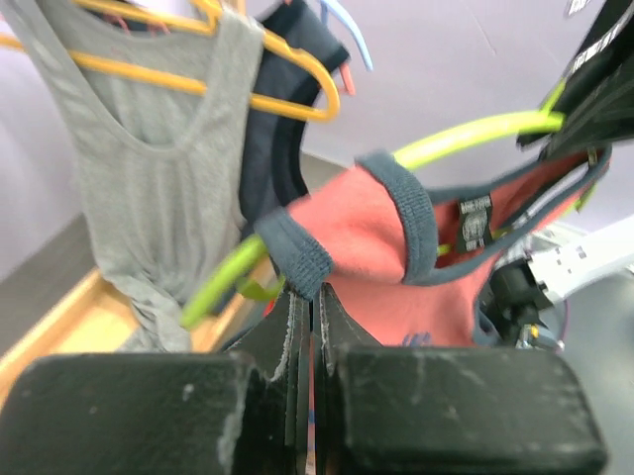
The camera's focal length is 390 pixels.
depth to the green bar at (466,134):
8 in
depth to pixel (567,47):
24 in
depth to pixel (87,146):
19 in
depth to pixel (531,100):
27 in
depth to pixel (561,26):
23 in
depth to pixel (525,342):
26 in
